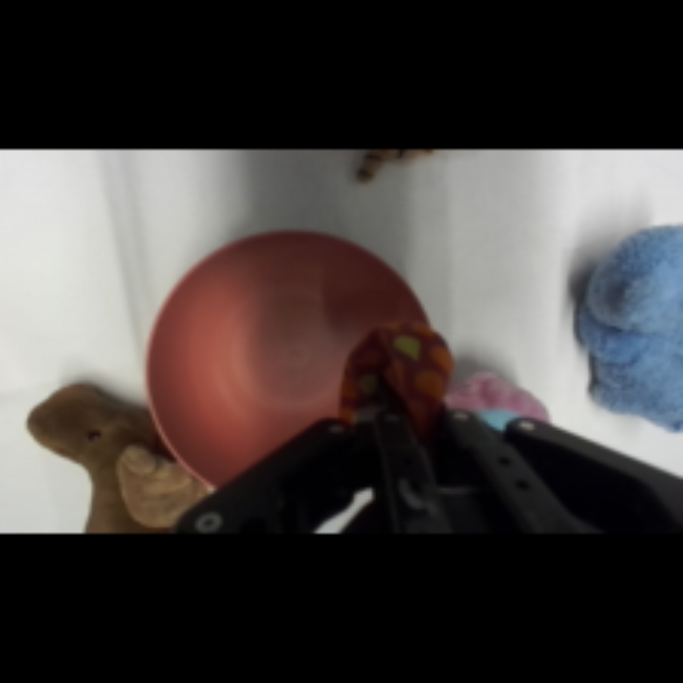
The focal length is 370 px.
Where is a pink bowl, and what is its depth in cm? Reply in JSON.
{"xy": [251, 349], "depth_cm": 27.1}
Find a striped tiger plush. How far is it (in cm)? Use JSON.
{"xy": [370, 169], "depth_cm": 24.8}
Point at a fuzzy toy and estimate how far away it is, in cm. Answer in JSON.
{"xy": [629, 321], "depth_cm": 23.4}
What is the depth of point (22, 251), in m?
0.25
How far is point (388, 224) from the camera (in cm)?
26.6
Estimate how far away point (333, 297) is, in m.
0.26
